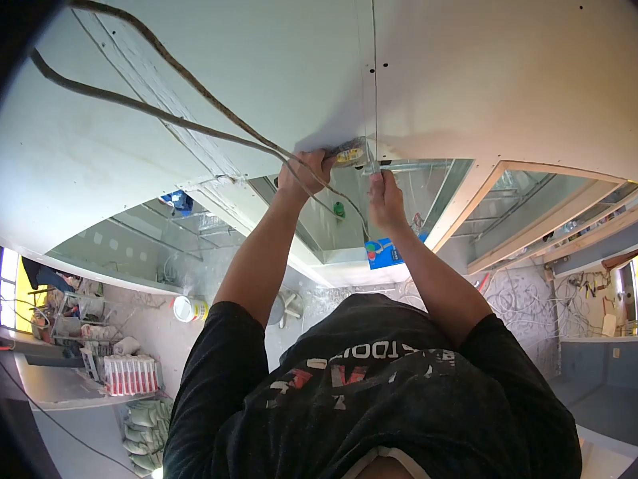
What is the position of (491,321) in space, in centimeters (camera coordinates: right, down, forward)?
(26.1, 12.4, 29.1)

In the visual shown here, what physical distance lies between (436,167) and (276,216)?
2.966ft

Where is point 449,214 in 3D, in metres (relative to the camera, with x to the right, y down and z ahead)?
(0.478, -0.101, 0.816)

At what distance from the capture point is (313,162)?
0.449 meters

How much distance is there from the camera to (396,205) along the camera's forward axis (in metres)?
0.438

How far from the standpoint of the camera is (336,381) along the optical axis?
22.7 cm

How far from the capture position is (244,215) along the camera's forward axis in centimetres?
77.4

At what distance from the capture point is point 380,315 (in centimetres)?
32.8

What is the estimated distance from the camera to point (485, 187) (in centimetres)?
59.0

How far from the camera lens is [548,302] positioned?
6.747ft

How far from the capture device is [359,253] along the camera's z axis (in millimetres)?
1563

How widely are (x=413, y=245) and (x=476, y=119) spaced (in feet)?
0.937

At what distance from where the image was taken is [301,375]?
0.773 ft

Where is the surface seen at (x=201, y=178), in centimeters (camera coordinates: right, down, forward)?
(-29.9, -15.5, 55.7)
